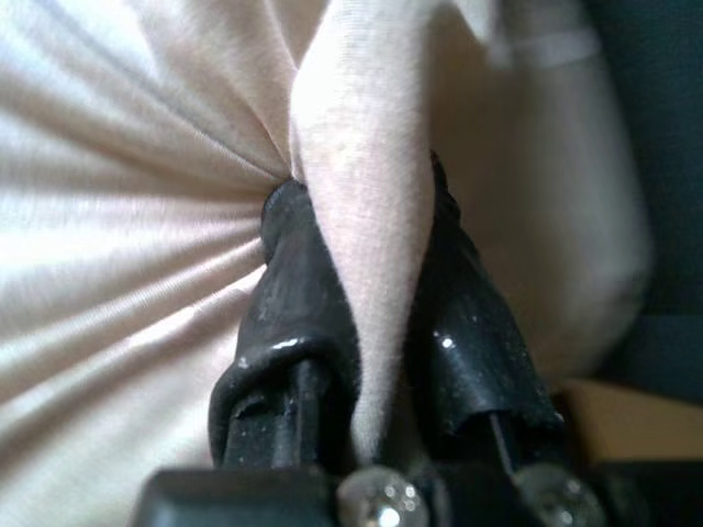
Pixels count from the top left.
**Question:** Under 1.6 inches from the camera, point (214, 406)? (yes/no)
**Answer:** No

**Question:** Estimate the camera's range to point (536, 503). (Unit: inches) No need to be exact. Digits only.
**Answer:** 2

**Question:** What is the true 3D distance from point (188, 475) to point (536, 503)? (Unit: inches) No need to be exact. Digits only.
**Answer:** 2

